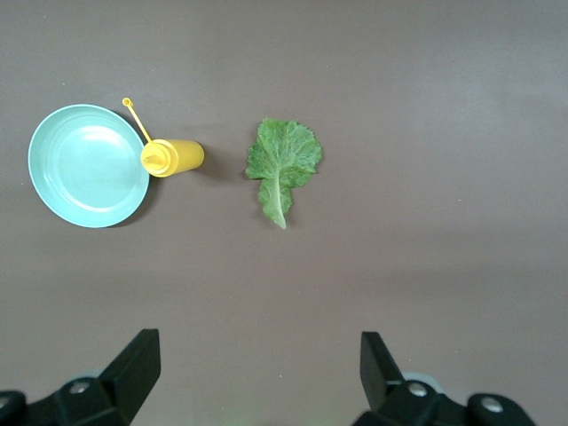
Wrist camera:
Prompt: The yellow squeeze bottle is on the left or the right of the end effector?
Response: left

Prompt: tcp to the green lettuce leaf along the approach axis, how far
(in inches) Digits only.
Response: 15.8

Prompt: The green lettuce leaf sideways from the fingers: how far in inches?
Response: right 0.3

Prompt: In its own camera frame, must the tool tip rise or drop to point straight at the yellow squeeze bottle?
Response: up

